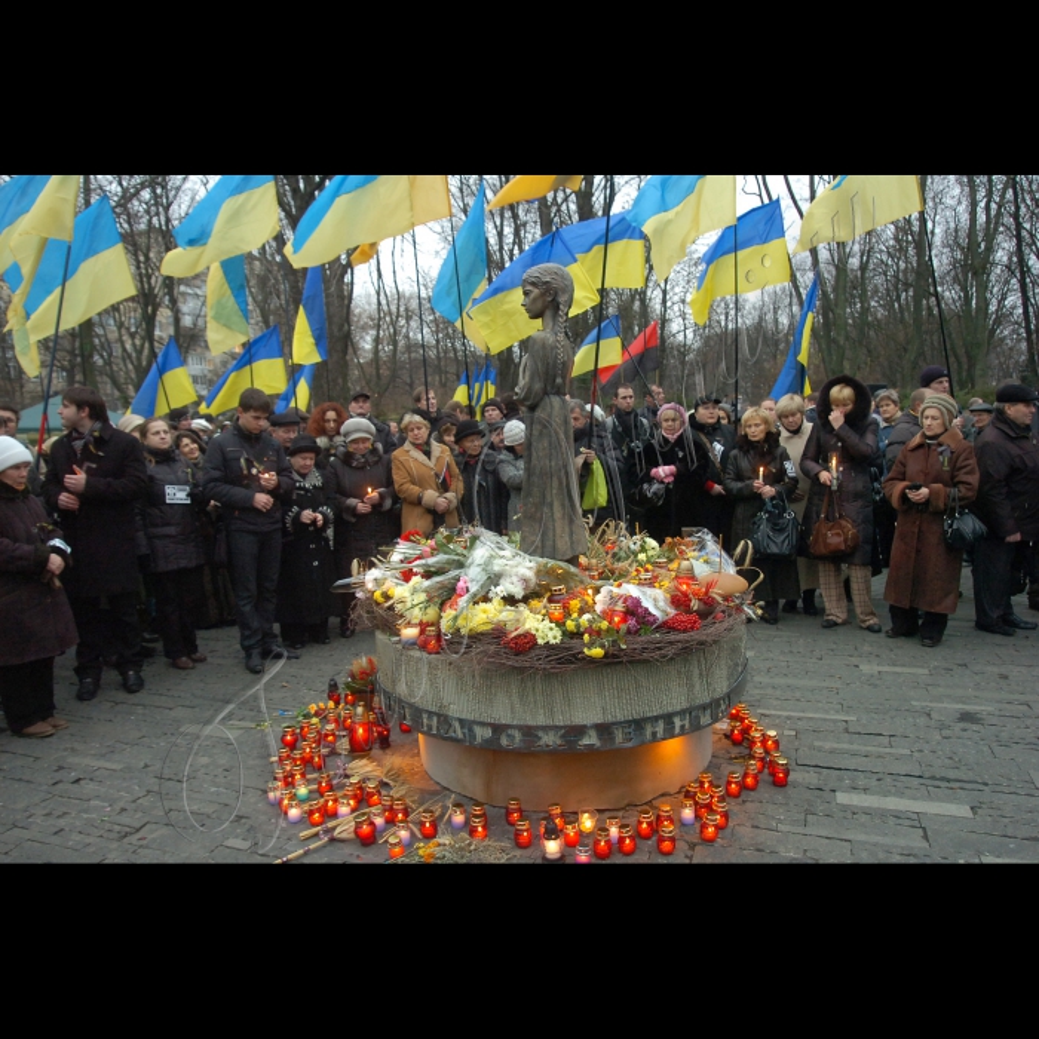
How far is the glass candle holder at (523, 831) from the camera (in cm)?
384.0
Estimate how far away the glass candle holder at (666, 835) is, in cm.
376.2
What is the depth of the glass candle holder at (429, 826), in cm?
395.6
